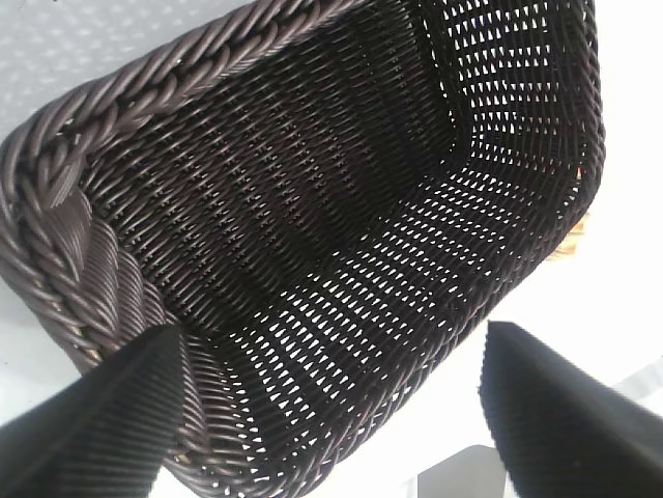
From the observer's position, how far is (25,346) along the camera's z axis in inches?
11.09

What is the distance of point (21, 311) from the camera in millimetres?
278

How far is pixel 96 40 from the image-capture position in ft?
0.86

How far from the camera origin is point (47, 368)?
0.29 meters

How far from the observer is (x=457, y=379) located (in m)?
0.43

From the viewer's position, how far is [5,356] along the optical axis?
0.910ft

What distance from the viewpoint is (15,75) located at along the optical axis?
251 millimetres

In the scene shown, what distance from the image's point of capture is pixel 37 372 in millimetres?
288

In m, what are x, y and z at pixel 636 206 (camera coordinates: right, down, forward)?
(0.266, -0.025, 0.480)

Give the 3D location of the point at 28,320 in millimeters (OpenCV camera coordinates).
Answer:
(-161, 44, 281)

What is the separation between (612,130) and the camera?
0.43 m

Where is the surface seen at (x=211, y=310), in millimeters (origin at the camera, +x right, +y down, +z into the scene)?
(-74, 44, 314)
